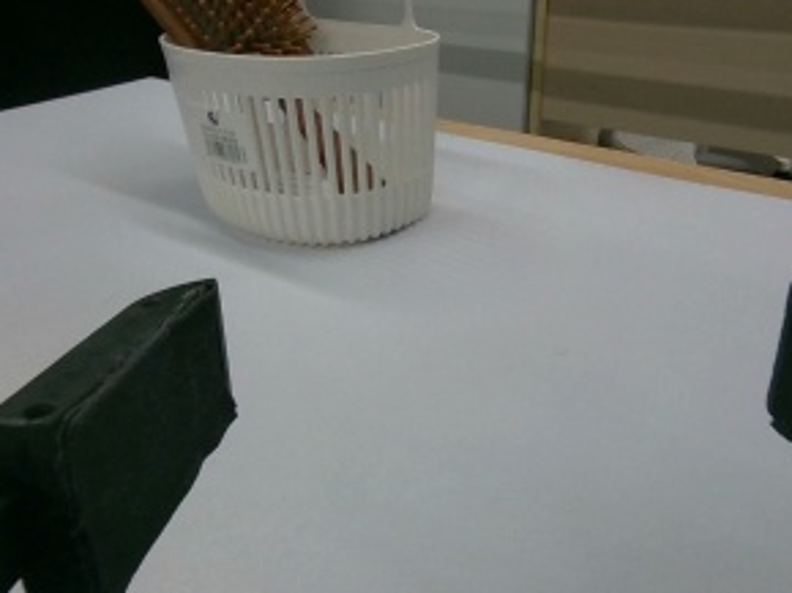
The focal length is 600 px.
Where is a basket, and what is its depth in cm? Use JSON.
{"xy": [309, 127], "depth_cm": 28.8}
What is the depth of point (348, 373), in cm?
23.5
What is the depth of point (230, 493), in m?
0.185
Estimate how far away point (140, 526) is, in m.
0.069
